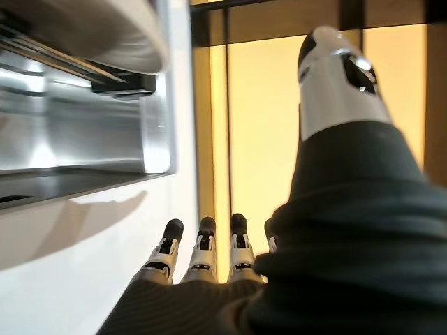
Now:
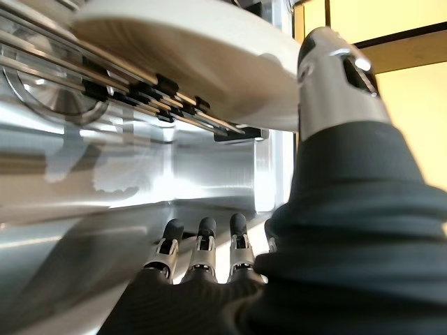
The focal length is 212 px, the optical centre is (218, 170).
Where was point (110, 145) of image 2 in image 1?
out of view
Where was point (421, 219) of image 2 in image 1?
on the gripper
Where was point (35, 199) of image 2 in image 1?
out of view
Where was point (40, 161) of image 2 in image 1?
out of view
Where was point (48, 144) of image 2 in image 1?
out of view
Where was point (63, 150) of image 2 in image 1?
out of view
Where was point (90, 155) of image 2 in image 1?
out of view
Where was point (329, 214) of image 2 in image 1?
on the gripper
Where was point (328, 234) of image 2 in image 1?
on the gripper
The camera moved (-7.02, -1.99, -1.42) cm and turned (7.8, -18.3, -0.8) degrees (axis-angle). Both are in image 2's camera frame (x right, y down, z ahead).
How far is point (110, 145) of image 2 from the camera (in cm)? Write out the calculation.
Same point in image 1: out of view, so can't triangulate
Depth by eye ≈ 30.4 cm
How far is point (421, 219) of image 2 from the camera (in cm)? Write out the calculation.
Same point in image 1: it moves with the camera, so can't triangulate
Depth by eye ≈ 4.3 cm
